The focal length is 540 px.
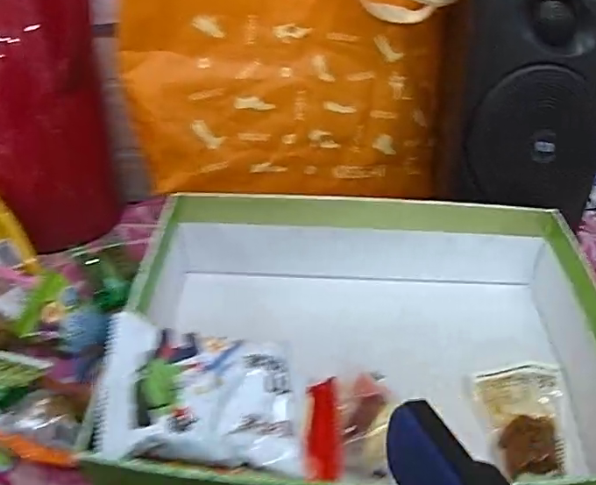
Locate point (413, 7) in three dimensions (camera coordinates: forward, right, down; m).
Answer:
(0.386, 0.097, -0.179)

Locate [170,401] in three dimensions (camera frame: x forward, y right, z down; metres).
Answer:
(0.221, -0.053, 0.069)

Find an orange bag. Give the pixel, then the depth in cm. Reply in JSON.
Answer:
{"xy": [297, 28], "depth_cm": 39.2}

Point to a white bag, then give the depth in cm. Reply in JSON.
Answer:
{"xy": [205, 396], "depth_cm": 22.8}

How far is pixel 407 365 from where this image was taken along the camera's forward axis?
33.2 centimetres

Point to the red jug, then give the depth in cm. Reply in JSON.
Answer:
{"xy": [25, 81], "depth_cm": 36.5}

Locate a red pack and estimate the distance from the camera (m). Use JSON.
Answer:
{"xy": [328, 427], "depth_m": 0.256}

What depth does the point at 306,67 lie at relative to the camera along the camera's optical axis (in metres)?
0.41

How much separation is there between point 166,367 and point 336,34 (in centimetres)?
28.9

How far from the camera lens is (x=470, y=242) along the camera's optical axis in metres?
0.38

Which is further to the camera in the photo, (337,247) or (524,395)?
(337,247)

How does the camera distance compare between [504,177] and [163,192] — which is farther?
[163,192]

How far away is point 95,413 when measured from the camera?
8.36 inches

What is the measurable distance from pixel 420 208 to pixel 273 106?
0.14m

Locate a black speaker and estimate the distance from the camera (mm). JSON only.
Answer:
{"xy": [534, 89], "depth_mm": 336}

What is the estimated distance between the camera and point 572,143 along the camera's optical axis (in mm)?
352

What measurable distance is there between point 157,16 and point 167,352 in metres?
0.25

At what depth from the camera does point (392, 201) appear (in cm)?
35.9

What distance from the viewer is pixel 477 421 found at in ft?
0.98

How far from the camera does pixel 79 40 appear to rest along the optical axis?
34.6 cm

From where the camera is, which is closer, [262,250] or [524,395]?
[524,395]

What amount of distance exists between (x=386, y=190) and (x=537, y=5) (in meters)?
0.22
